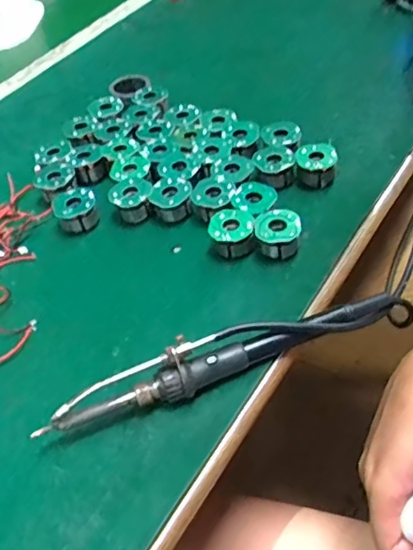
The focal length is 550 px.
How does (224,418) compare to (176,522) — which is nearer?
(176,522)

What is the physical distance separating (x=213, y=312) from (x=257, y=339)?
48 millimetres

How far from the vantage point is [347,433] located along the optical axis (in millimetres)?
1120

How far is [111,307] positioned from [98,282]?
29 mm

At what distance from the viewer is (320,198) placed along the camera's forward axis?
0.42 meters

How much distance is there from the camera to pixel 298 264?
37.2 centimetres

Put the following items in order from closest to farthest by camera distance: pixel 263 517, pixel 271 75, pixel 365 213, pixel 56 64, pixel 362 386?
pixel 365 213 < pixel 263 517 < pixel 271 75 < pixel 56 64 < pixel 362 386

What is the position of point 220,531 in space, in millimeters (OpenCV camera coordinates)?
(11, 205, 437)

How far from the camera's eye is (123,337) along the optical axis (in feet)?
1.16

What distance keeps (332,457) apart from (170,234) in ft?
2.85

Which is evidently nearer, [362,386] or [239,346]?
[239,346]

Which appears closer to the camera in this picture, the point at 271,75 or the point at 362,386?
the point at 271,75

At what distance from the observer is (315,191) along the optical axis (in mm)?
423

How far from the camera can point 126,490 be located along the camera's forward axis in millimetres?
281

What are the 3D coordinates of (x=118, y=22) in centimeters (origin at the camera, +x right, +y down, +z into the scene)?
(-10.7, -30.9, 69.5)

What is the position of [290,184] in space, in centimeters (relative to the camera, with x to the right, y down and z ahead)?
(6.5, -7.0, 43.1)

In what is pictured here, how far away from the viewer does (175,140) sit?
46.4cm

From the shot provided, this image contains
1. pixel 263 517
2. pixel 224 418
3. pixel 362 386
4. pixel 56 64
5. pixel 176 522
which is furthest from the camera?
pixel 362 386

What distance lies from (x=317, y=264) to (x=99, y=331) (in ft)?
0.49

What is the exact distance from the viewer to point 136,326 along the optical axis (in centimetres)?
35.6

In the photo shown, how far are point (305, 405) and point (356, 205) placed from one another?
2.634ft

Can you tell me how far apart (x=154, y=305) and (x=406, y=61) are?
34.0cm

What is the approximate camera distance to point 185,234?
0.41 meters
